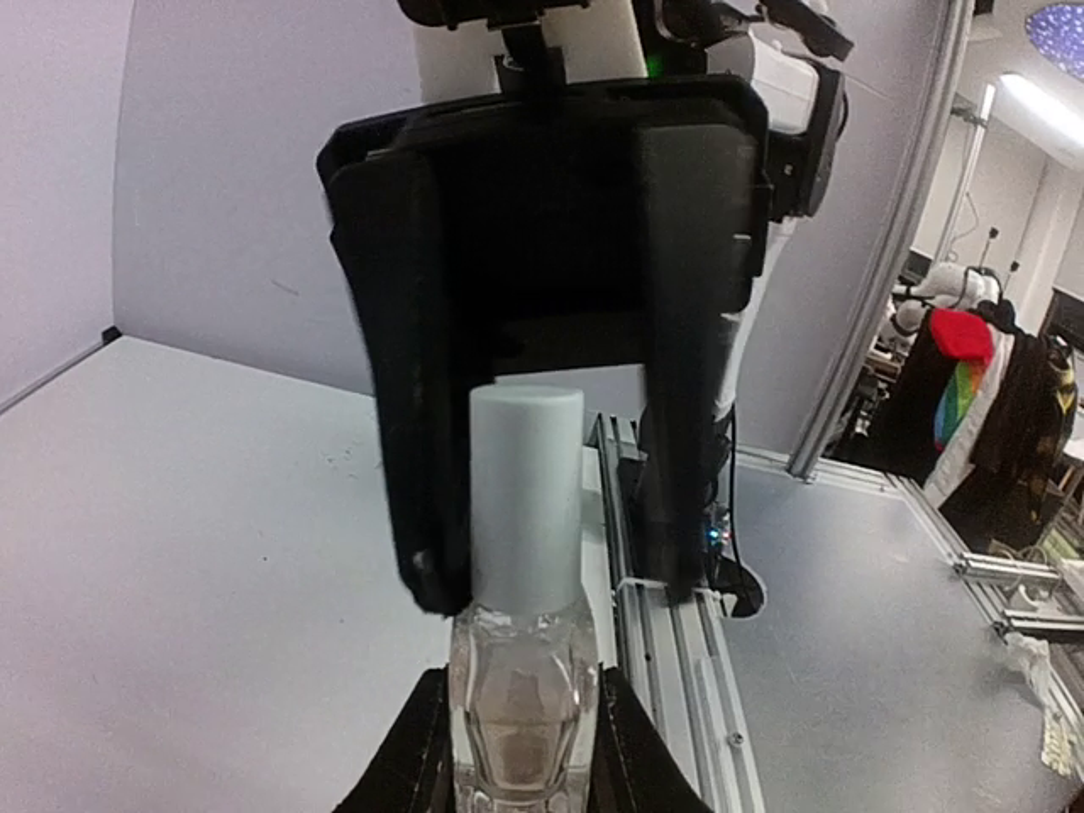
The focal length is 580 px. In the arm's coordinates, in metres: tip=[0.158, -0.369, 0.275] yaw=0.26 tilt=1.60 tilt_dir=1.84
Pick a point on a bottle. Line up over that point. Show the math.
Bottle: at (525, 647)
Where the gripper would land: (529, 687)
Gap right in the picture ~ -0.005 m
Gap up in the picture ~ -0.012 m, after correcting for the viewing angle (in raw pixels, the point is above the landing spot)
Picture right, in the arm's axes = (cos(yaw), sin(yaw)) = (cos(0.26), sin(0.26)) = (0.966, 0.257)
Picture up, in the arm's axes = (-sin(yaw), cos(yaw)) = (-0.257, 0.966)
Move = gap right * picture right + gap up * picture up = -0.005 * (0.966, 0.257) + (-0.012) * (-0.257, 0.966) = (-0.002, -0.013) m
New position = tip + move = (0.158, -0.369) + (-0.002, -0.013) = (0.156, -0.382) m
Distance to move = sqrt((-0.002)**2 + (-0.013)**2) = 0.013 m
Lined up to begin with (within 0.02 m)? 0.013 < 0.02, so yes
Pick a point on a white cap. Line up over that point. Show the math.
White cap: at (525, 427)
Where the gripper would land: (529, 687)
Gap right in the picture ~ -0.011 m
Gap up in the picture ~ 0.000 m
Picture right, in the arm's axes = (cos(yaw), sin(yaw)) = (cos(0.26), sin(0.26)) = (0.966, 0.257)
Picture up, in the arm's axes = (-sin(yaw), cos(yaw)) = (-0.257, 0.966)
Move = gap right * picture right + gap up * picture up = -0.011 * (0.966, 0.257) + 0.000 * (-0.257, 0.966) = (-0.011, -0.003) m
New position = tip + move = (0.158, -0.369) + (-0.011, -0.003) = (0.147, -0.372) m
Distance to move = sqrt((-0.011)**2 + (-0.003)**2) = 0.011 m
Lined up to begin with (within 0.02 m)? 0.011 < 0.02, so yes
